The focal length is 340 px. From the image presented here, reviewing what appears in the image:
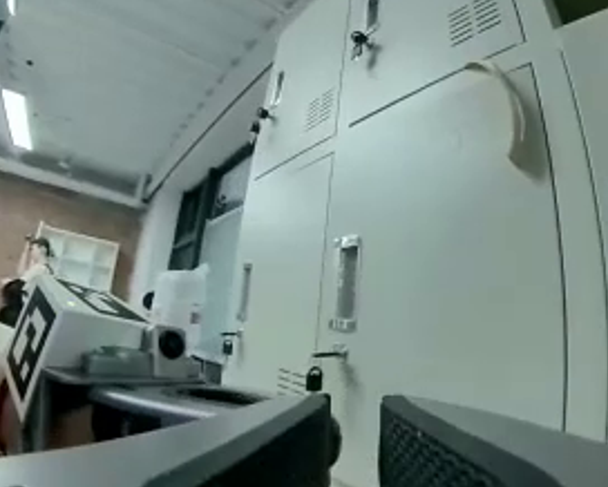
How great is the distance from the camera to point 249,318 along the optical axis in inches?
22.18

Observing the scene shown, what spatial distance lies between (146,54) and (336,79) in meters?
2.268

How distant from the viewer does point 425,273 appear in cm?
28.9

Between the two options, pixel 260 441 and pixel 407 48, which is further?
pixel 407 48

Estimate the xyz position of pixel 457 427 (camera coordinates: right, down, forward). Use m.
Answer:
(0.038, 0.048, 0.075)

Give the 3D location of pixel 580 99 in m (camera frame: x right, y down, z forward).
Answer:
(0.210, -0.113, 0.194)

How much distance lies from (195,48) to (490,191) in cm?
238.8

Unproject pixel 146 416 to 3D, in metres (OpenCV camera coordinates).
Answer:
(-0.062, 0.066, 0.120)

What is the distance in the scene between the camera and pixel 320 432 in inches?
3.85

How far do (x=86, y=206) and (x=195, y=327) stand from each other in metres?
3.325

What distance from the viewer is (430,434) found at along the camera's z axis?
78mm

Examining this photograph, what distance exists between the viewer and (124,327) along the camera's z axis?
164 millimetres

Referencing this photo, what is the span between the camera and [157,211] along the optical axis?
3772 millimetres

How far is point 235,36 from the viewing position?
1.944 m

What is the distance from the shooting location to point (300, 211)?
50.0 cm

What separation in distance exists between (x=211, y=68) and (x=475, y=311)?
2.516 metres

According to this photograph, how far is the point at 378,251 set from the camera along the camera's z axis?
0.344 m

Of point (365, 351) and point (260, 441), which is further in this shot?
point (365, 351)

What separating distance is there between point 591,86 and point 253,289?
52.8 cm

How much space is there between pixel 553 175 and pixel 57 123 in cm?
404.0

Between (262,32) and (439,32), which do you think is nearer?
(439,32)

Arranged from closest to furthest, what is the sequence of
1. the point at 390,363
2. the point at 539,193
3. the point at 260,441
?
the point at 260,441 < the point at 539,193 < the point at 390,363

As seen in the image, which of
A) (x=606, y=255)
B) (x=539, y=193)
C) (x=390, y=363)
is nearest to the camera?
(x=606, y=255)
